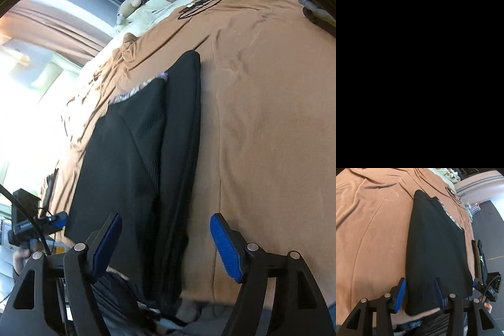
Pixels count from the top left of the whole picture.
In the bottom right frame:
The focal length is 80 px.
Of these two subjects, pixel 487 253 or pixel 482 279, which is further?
pixel 487 253

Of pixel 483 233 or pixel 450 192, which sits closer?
pixel 450 192

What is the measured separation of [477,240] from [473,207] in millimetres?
1382

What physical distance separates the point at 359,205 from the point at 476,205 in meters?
2.016

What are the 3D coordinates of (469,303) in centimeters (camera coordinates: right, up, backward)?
(4.9, -4.9, -5.8)

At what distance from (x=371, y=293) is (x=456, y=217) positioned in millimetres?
505

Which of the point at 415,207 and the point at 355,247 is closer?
the point at 355,247

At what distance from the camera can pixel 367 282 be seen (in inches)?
3.44

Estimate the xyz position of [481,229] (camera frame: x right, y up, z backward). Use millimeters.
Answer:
(1251, 488, -1288)

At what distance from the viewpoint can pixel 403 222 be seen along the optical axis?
163 mm

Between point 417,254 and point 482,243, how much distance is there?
164.0cm

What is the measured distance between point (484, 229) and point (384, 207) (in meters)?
1.793

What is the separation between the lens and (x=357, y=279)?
0.079 meters

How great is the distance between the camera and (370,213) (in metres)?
0.116

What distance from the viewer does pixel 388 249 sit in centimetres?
12.4

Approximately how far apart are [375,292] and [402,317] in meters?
0.068

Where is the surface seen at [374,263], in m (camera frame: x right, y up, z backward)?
(-0.064, -0.015, -0.103)

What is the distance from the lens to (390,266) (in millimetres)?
118

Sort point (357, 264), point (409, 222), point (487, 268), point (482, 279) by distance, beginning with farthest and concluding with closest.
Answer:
point (487, 268) > point (482, 279) > point (409, 222) > point (357, 264)

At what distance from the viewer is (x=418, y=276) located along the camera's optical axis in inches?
5.04

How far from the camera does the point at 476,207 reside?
1.276 meters

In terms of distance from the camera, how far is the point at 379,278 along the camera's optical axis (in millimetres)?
101

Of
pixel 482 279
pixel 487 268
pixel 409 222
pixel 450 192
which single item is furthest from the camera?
pixel 487 268
